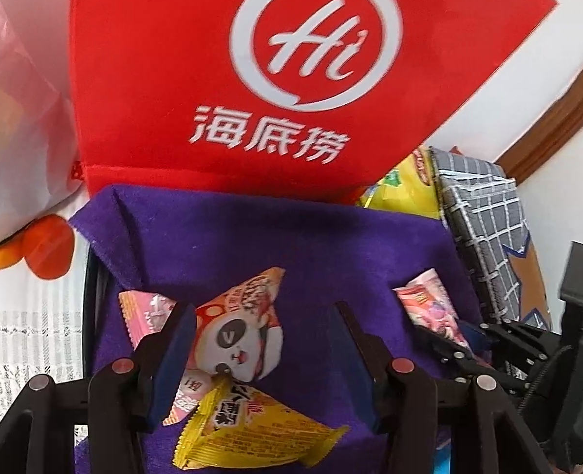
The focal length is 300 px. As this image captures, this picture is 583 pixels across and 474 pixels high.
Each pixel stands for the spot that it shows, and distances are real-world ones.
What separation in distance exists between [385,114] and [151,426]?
188 mm

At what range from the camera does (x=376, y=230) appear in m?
0.270

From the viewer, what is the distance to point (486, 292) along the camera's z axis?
274 millimetres

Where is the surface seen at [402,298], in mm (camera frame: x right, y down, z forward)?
(102, 56, 256)

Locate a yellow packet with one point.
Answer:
(253, 434)

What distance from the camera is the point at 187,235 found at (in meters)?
0.199

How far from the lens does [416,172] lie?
1.039 feet

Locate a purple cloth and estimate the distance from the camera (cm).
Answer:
(268, 244), 22.8 cm

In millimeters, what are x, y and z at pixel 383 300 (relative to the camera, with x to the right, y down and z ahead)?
(82, 56, 254)

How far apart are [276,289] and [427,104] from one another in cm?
14.5

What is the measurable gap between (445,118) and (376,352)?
0.168m

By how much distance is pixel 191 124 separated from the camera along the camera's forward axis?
0.478 feet

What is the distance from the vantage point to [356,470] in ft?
0.512

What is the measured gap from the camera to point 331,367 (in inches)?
8.07

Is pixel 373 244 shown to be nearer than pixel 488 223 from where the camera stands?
Yes

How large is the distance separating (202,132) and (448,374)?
0.223m

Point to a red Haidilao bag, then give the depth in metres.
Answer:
[292,54], 0.121 metres

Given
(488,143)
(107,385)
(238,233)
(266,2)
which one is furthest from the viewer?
(488,143)

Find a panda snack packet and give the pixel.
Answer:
(241, 331)

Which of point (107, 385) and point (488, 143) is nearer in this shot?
point (107, 385)

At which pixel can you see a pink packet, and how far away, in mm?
[143, 307], 147 mm

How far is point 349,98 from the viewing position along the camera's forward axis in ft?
0.495
